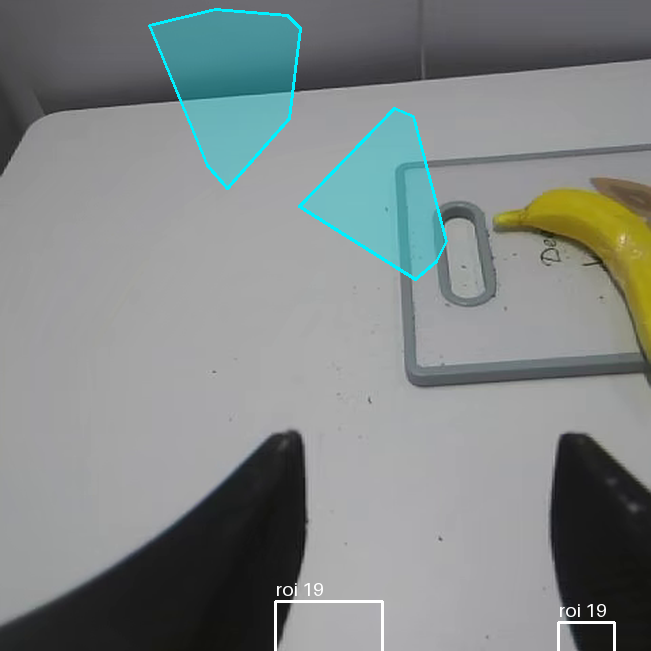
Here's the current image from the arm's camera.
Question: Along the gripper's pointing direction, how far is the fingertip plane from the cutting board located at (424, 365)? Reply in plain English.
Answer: In the gripper's forward direction, the gap from the tips to the cutting board located at (424, 365) measures 28.7 cm.

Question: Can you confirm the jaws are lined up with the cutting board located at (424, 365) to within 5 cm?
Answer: no

